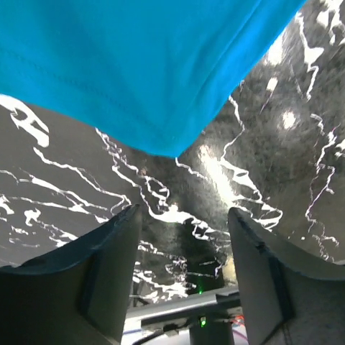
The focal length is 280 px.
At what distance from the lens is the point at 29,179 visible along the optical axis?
17.7cm

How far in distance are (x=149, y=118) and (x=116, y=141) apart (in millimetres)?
32

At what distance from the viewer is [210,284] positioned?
0.331m

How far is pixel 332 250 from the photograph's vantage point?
278 millimetres

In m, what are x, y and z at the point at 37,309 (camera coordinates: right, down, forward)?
(-0.027, 0.027, 0.056)

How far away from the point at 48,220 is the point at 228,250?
0.525ft

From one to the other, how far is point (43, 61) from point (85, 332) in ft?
0.332

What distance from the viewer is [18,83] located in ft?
0.406

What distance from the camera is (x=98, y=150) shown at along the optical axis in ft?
0.530

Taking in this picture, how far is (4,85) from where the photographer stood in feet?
0.407

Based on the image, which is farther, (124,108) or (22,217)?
(22,217)

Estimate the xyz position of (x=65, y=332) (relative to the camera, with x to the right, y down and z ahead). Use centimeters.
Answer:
(-2.5, 3.8, 6.7)

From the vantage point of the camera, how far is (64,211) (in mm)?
204

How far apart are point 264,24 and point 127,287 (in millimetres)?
119

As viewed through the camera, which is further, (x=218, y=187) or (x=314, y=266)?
(x=218, y=187)

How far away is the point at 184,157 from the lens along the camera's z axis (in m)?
0.169

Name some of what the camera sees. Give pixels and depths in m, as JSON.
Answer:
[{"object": "teal-blue t-shirt", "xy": [137, 65], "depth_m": 0.116}]

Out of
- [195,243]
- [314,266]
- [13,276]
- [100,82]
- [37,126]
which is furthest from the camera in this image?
[195,243]
